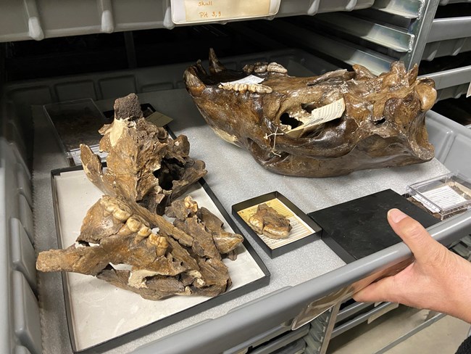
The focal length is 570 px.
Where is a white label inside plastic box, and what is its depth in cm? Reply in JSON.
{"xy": [440, 198], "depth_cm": 74.7}
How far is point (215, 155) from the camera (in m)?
0.82
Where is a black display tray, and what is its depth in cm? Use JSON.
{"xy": [365, 224], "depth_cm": 69.8}
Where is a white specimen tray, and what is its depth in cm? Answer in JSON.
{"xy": [124, 306], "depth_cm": 59.7}
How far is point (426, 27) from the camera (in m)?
0.74
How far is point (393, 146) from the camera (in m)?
0.70
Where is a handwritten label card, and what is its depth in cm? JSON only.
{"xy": [286, 212], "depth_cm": 71.7}
